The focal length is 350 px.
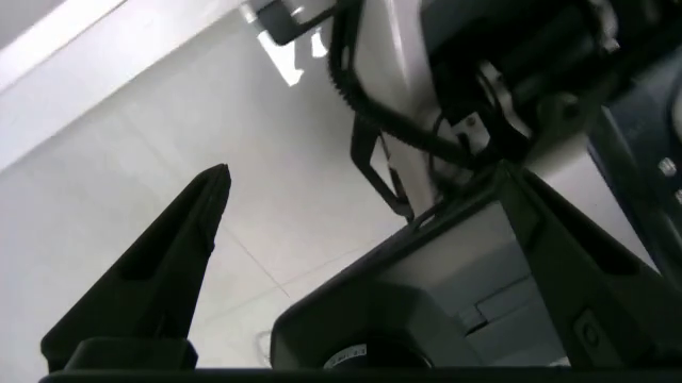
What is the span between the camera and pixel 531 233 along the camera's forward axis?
0.101 metres

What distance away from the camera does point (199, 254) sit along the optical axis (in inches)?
4.03

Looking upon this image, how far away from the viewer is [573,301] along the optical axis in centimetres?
8.4
